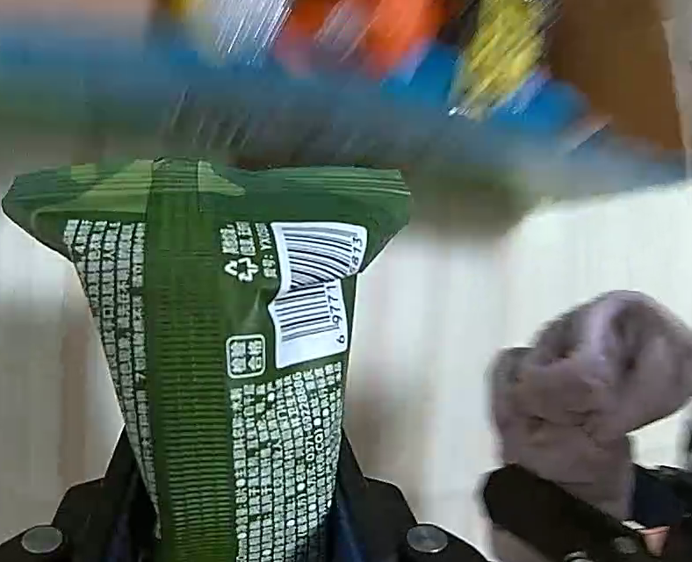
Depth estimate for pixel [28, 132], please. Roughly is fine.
Approximately 0.20 metres.
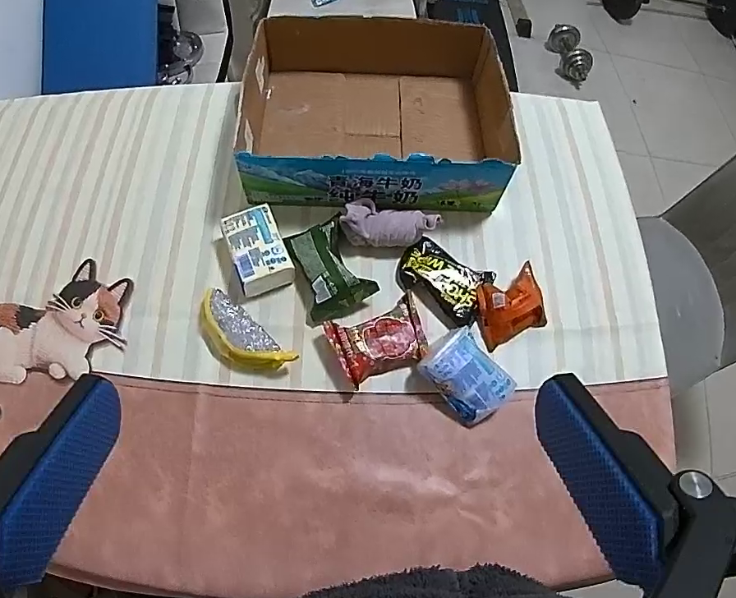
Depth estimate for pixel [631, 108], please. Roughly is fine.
Approximately 1.82 metres.
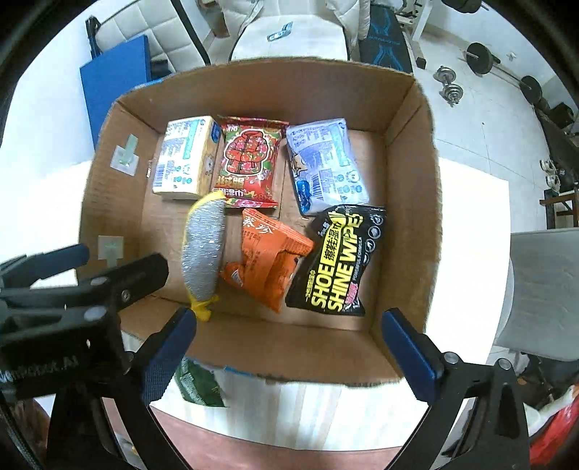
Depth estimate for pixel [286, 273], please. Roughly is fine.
Approximately 0.24 metres.
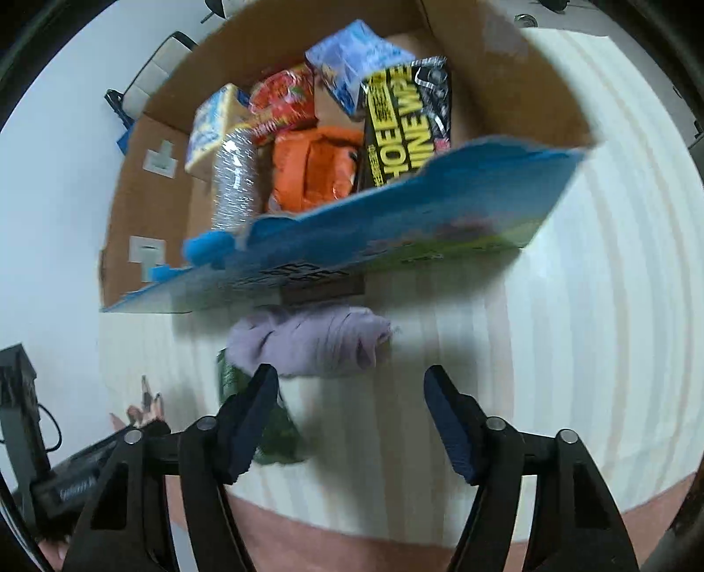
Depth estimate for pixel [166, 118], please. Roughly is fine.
Approximately 0.24 metres.
